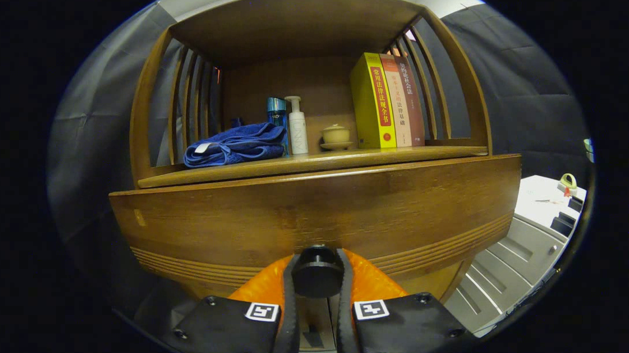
Operator: Need depth of pixel (x=264, y=113) from the camera.
a: 34.2 cm b: 83.5 cm c: 53.5 cm d: 130.5 cm
Robot: c: 53.5 cm
Operator: Is pixel (x=316, y=55) nearer to the camera than pixel (x=271, y=135), or the other way round?
a: pixel (x=271, y=135) b: pixel (x=316, y=55)
Robot: a: pixel (x=271, y=135)
Operator: I need to know: is pixel (x=239, y=132) nearer the camera than pixel (x=343, y=79) is?
a: Yes b: No
Robot: a: Yes
Operator: How far is pixel (x=373, y=147) from where the picture was taken?
a: 41.8 cm b: 20.6 cm
Robot: a: 41.8 cm
Operator: Guess how far pixel (x=414, y=56) is from the lens.
a: 31.7 cm b: 64.2 cm
Robot: a: 31.7 cm
Operator: Estimate the distance that separates pixel (x=373, y=147) and pixel (x=271, y=135).
a: 93.8 cm b: 46.5 cm c: 23.0 cm
Robot: c: 23.0 cm
